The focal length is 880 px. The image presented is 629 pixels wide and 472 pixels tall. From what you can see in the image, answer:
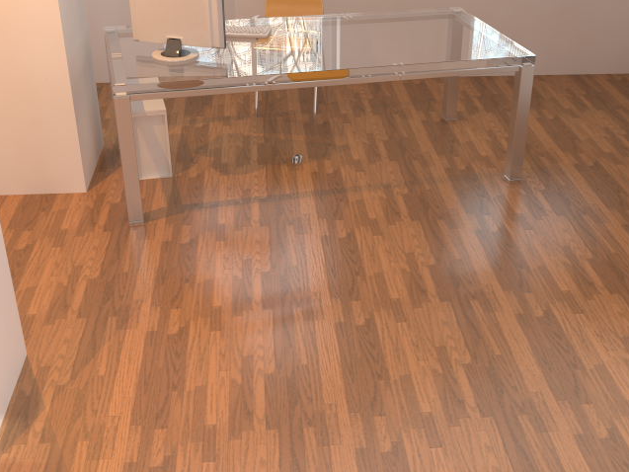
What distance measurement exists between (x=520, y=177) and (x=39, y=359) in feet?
9.44

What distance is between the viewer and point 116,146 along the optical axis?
18.2ft

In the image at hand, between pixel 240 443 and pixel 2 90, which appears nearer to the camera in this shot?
pixel 240 443

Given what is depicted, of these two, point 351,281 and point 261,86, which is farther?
point 261,86

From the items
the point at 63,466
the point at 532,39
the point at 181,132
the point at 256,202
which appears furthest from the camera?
the point at 532,39

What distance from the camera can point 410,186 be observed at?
5.02 meters

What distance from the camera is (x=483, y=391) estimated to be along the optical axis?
336cm

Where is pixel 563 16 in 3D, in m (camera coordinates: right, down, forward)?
(1.90, -1.67, 6.61)

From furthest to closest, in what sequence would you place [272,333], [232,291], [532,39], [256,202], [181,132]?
[532,39]
[181,132]
[256,202]
[232,291]
[272,333]

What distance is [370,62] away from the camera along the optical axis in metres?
4.60

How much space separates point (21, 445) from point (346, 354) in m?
1.27

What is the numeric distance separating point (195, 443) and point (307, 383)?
52 centimetres

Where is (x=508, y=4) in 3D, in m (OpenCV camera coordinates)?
(1.45, -1.74, 6.54)

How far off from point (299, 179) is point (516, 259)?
1.44m

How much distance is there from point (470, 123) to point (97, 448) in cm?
365

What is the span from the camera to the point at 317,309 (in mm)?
3884

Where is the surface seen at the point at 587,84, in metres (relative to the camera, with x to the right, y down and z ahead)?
(2.09, -1.16, 6.63)

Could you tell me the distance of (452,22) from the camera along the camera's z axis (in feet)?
17.5

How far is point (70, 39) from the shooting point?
4.71m

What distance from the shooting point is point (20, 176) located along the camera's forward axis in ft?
16.0

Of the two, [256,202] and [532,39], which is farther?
[532,39]

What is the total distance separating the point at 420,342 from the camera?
3.66m

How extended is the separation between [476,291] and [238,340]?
113 centimetres
